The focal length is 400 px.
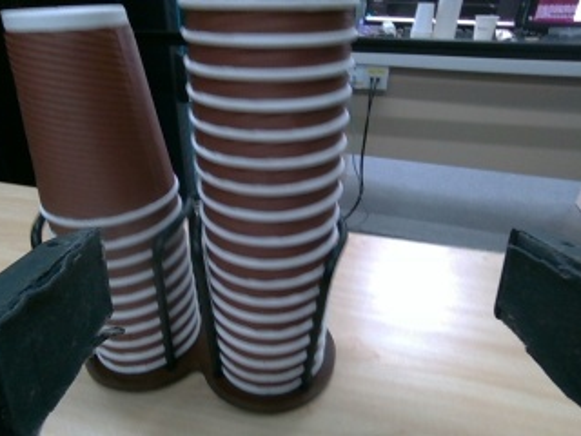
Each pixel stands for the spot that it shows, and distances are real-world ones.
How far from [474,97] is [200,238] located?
1.431 m

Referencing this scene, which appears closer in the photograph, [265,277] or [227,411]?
[265,277]

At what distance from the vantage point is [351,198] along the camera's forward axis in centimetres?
186.9

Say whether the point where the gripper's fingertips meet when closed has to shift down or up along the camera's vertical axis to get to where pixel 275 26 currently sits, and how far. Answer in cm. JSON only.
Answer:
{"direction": "up", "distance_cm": 8.6}

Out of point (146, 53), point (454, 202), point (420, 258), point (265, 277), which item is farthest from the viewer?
point (454, 202)

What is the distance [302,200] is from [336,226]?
4.7 centimetres

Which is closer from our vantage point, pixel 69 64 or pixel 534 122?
pixel 69 64

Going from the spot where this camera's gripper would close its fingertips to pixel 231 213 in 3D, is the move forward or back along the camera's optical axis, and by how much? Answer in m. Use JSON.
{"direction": "forward", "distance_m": 0.099}

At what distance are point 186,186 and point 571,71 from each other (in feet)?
4.791

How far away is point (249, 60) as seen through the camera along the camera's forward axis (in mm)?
170

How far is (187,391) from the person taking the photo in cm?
29.0

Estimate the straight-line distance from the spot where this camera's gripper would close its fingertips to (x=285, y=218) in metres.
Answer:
0.098

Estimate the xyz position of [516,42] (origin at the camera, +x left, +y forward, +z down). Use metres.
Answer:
(-0.556, 0.995, -0.432)

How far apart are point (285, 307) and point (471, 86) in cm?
141.7

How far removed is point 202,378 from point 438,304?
226mm

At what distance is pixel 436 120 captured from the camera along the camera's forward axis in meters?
1.474

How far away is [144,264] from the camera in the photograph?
247 millimetres

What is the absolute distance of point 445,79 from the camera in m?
1.409

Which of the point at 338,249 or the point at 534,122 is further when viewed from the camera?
the point at 534,122

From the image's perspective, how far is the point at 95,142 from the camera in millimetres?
209

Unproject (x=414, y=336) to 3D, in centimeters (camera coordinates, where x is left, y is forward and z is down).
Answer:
(-10.6, 34.4, 10.2)

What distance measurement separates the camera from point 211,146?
0.656 ft

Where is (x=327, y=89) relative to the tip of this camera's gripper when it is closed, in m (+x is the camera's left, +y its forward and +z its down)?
(-0.014, 0.073, -0.066)

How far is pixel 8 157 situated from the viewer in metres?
1.327

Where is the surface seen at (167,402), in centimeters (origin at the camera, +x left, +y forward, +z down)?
(8.9, 28.1, 13.4)

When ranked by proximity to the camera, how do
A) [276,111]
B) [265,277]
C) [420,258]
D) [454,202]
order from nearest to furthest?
[276,111] < [265,277] < [420,258] < [454,202]

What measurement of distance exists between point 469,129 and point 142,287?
1.468 m
